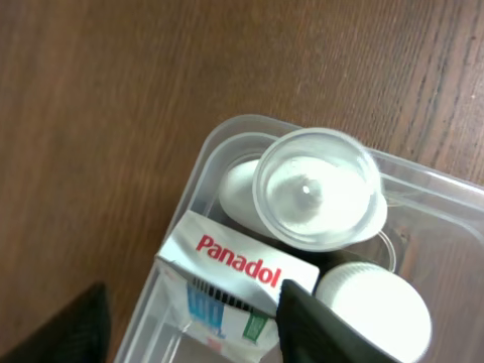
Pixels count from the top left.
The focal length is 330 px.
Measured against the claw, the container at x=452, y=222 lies right.
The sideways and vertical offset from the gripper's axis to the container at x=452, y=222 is 15.4 centimeters to the right and 3.5 centimeters down.
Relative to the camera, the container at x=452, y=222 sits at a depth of 19.5 centimeters.
